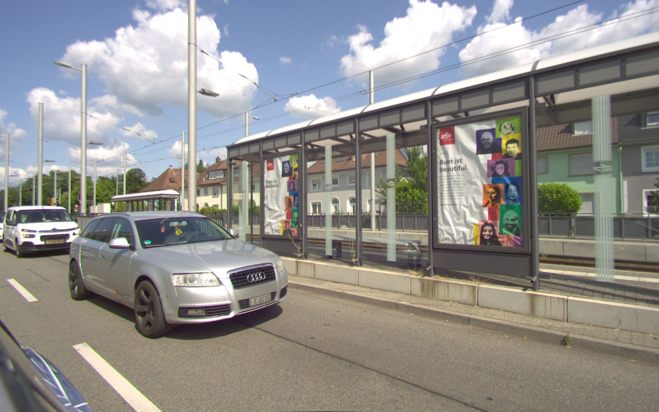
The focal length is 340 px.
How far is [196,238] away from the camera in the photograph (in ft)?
17.2

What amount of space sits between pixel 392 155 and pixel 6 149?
42460mm

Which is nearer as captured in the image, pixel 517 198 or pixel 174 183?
pixel 517 198

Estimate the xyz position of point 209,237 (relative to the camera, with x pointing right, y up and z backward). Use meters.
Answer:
(-1.83, -0.50, -5.46)

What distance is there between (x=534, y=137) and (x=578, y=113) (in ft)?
6.40

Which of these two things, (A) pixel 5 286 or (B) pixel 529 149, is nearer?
(B) pixel 529 149

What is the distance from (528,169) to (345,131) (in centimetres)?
313

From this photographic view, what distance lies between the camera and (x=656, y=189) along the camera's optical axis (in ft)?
67.0

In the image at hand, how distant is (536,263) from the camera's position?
4.23 m

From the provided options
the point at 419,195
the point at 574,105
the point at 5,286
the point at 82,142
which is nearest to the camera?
the point at 574,105

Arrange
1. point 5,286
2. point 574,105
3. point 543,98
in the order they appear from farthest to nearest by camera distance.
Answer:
1. point 5,286
2. point 574,105
3. point 543,98

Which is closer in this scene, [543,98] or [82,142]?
[543,98]

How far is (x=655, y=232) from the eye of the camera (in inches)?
452

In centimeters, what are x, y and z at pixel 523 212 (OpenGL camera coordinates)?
(255, -9, -439)

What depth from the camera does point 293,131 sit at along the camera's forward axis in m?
7.20

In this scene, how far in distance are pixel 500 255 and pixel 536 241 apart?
18.2 inches

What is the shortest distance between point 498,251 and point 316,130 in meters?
3.95

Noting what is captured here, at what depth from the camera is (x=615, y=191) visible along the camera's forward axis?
12.6 ft

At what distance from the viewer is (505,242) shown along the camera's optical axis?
450 centimetres

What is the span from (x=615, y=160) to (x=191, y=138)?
1001cm

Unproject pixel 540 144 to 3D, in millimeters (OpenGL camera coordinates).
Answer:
(2675, 729, -4244)

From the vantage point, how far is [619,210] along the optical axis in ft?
12.5

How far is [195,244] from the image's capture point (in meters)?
4.85
